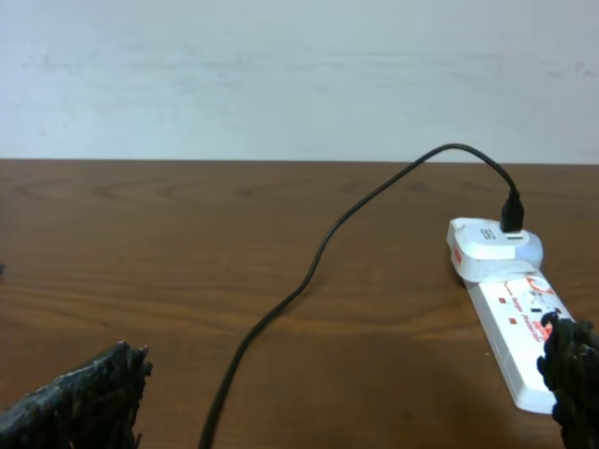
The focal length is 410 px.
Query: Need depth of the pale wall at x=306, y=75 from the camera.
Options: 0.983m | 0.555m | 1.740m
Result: 0.555m
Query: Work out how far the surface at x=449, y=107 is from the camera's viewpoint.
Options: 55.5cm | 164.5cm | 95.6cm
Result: 55.5cm
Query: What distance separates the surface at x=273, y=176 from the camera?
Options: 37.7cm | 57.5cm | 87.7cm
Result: 57.5cm
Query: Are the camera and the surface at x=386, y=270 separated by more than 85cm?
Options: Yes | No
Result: No
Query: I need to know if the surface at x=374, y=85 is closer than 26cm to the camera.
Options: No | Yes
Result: No
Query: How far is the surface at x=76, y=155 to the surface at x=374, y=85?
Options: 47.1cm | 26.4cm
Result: 47.1cm
